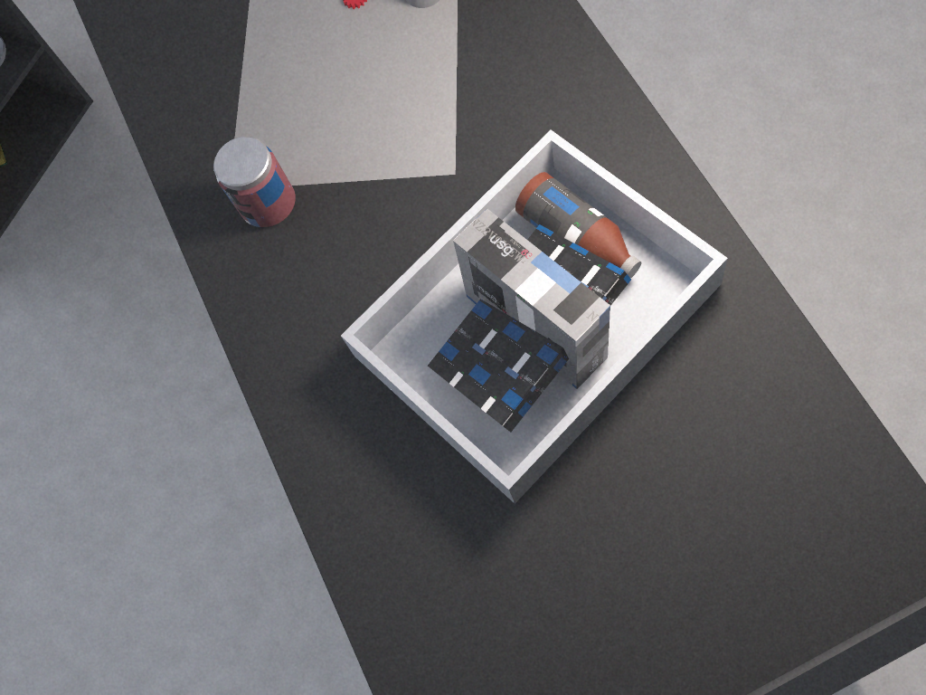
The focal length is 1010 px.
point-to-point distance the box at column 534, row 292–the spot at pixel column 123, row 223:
1.7 meters
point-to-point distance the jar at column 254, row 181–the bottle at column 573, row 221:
0.4 meters
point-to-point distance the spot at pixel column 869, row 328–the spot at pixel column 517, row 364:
1.3 meters
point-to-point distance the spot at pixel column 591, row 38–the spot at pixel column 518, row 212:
0.3 meters
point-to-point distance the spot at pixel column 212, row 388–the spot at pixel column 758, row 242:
1.3 meters
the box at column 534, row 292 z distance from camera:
1.2 meters
